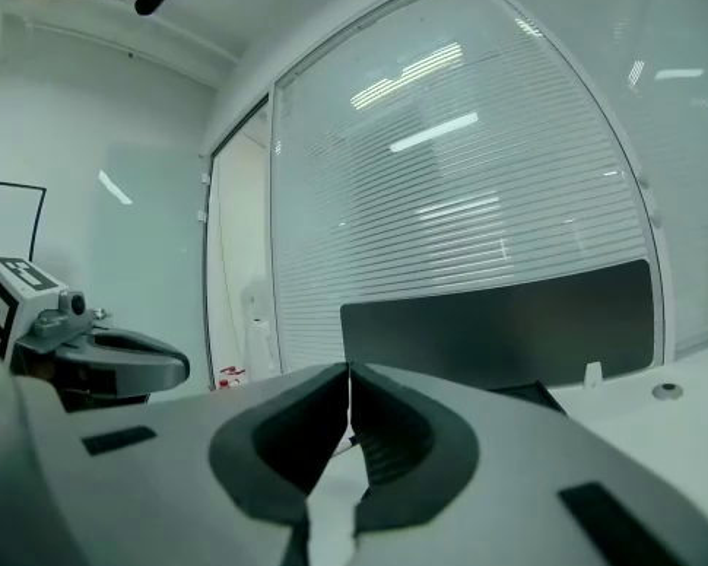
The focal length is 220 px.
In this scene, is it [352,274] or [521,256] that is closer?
[521,256]

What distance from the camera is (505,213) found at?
18.13 inches

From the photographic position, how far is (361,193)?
0.69 meters

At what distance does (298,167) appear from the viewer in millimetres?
867

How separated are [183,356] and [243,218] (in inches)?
85.08

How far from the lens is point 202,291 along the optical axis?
1.47 m

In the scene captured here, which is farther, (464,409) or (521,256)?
(521,256)

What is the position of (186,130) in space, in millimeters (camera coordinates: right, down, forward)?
(-1471, -1288, 1343)

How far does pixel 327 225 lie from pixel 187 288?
131.7cm

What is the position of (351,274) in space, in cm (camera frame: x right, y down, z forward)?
(-1.0, -2.6, 71.8)

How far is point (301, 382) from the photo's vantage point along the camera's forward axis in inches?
3.45

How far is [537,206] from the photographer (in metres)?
0.41

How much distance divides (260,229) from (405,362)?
2.03 m

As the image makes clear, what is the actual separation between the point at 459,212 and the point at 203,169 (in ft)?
6.52

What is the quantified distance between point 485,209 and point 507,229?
7.5 cm

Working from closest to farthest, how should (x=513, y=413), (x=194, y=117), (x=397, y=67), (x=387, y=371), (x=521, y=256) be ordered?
(x=513, y=413) < (x=387, y=371) < (x=521, y=256) < (x=397, y=67) < (x=194, y=117)

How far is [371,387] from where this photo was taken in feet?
0.30

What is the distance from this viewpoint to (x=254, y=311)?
197.9cm

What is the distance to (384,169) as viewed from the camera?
64.4 centimetres

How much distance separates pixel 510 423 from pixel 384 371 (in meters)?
0.06

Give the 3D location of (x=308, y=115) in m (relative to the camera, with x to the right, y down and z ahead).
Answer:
(-0.212, -0.780, 0.846)

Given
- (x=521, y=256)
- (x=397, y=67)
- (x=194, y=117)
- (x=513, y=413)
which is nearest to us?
(x=513, y=413)
